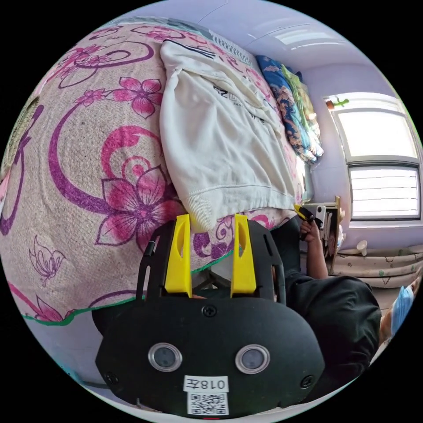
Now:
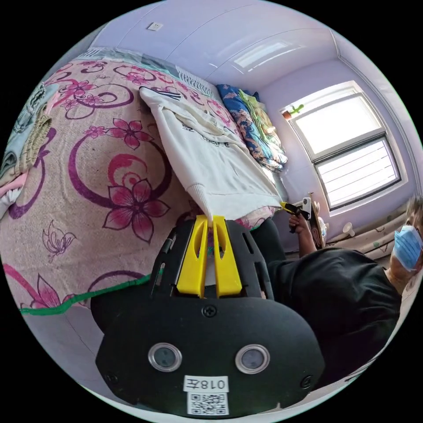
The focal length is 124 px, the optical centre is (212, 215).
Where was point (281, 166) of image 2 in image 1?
[315, 159]
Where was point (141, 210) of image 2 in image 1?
[149, 218]
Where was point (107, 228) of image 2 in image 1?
[102, 244]
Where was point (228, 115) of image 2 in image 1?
[268, 89]
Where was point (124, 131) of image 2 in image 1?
[134, 92]
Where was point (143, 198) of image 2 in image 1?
[153, 197]
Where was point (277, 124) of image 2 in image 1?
[319, 112]
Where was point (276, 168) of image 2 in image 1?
[310, 160]
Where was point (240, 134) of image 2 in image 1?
[280, 113]
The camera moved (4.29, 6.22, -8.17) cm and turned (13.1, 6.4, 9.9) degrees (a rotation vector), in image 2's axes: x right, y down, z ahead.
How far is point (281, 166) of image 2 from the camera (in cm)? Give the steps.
Same point in image 1: (315, 159)
Lens distortion: too large to triangulate
Depth ≈ 120.4 cm
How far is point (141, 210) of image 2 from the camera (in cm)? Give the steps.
Same point in image 1: (149, 218)
Lens distortion: too large to triangulate
Depth ≈ 22.2 cm
